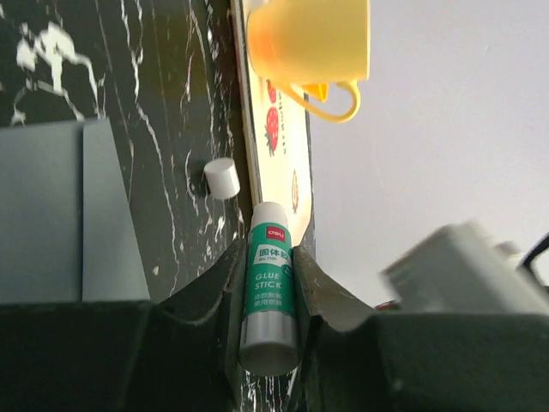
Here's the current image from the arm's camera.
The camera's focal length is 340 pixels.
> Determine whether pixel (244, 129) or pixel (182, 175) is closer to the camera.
pixel (182, 175)
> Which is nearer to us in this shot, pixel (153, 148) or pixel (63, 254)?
pixel (63, 254)
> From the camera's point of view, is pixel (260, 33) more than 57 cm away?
no
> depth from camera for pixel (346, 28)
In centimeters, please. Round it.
~26 cm
